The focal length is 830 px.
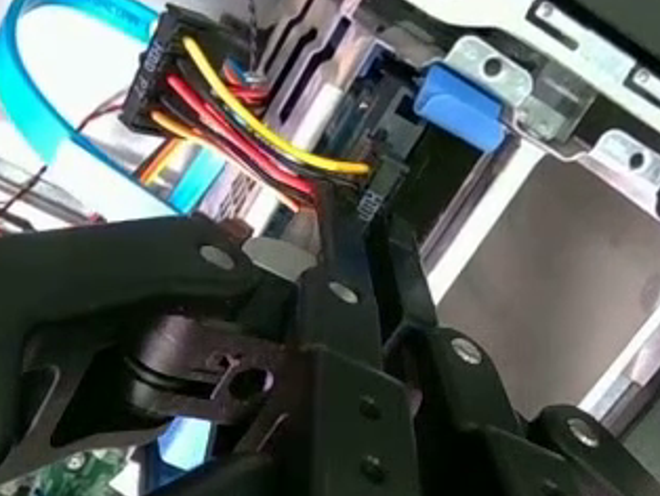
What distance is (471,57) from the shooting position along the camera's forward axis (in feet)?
0.50

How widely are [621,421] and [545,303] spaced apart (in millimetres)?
73

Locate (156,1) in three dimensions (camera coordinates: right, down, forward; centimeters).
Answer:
(-6.0, -8.5, 28.9)

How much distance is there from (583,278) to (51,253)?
16.8 cm

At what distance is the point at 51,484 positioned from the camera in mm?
337

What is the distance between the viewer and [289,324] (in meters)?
0.12

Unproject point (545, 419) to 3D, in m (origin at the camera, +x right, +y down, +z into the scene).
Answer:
(0.031, 0.025, 0.119)

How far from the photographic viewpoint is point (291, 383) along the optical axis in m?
0.10

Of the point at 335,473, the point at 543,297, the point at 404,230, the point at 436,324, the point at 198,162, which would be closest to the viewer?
the point at 335,473

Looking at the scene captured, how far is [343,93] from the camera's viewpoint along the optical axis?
164 millimetres

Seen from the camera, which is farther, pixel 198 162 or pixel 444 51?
pixel 198 162

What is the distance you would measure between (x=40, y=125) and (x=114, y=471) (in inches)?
9.43

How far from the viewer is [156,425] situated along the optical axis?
0.11 metres

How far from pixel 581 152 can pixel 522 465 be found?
3.32 inches

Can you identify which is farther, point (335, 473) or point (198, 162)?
point (198, 162)

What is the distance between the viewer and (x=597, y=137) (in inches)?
6.42

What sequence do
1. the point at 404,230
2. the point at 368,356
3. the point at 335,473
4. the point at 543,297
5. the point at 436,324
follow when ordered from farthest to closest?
the point at 543,297 → the point at 404,230 → the point at 436,324 → the point at 368,356 → the point at 335,473

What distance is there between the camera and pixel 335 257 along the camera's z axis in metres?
0.14

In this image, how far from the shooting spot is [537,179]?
0.917ft

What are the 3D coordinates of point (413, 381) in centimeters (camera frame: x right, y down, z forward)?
(1.2, 2.0, 12.4)

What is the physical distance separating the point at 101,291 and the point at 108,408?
0.83 inches

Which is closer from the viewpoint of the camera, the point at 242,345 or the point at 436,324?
the point at 242,345

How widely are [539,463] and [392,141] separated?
0.08 m
